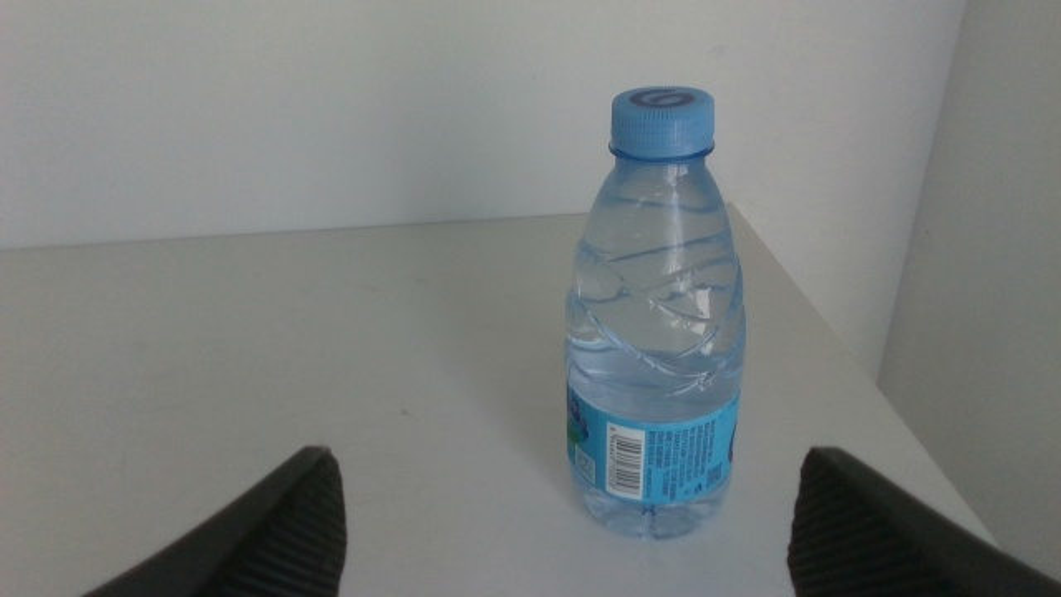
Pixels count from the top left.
1. How much distance separates the camera from the bottle?
about 24.9 centimeters
2. Determine whether the bottle is wider than 4.9 centimeters. Reply YES or NO.
YES
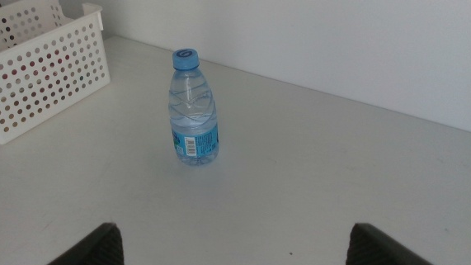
3. How much distance separates the camera from the white perforated plastic basket?
about 58.6 centimeters
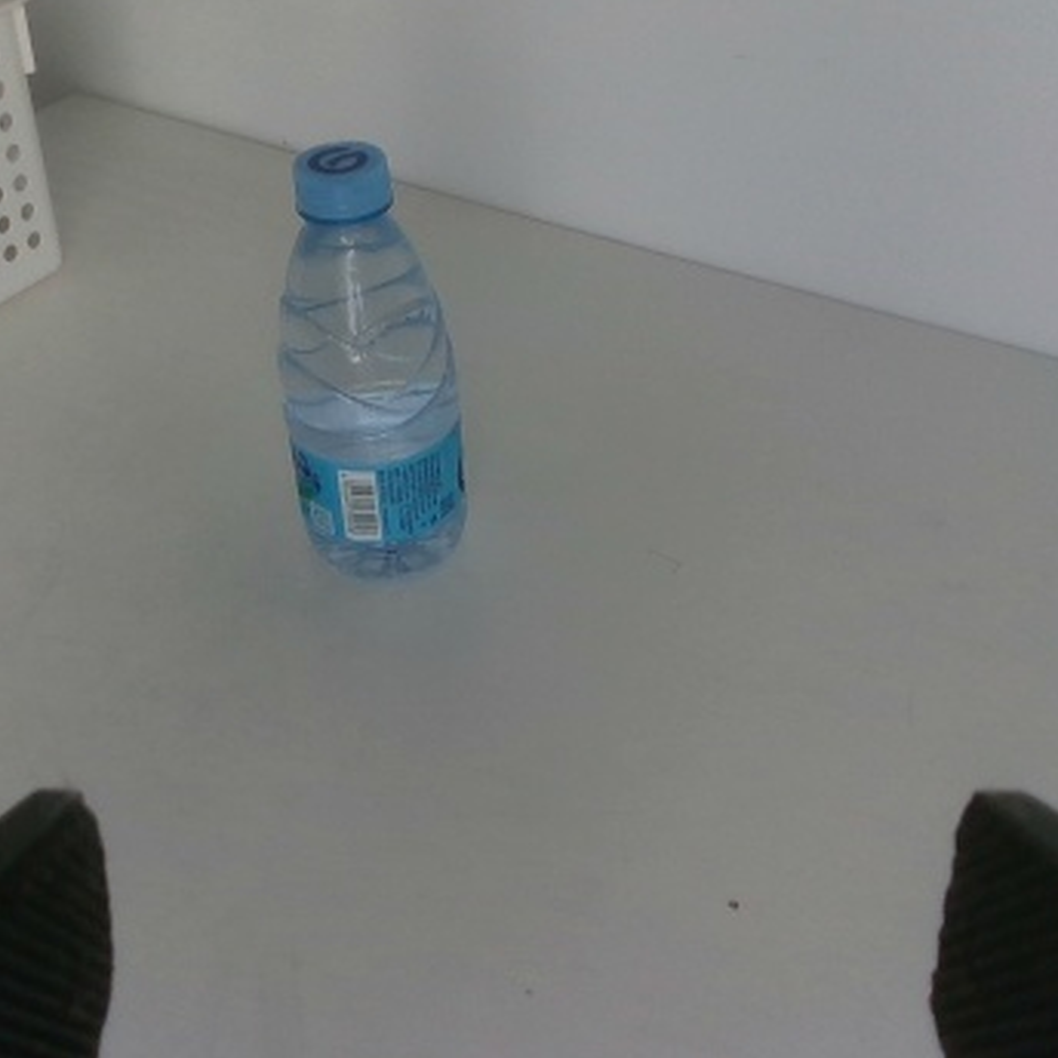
4. How much distance separates the camera from the bottle?
about 47.5 centimeters
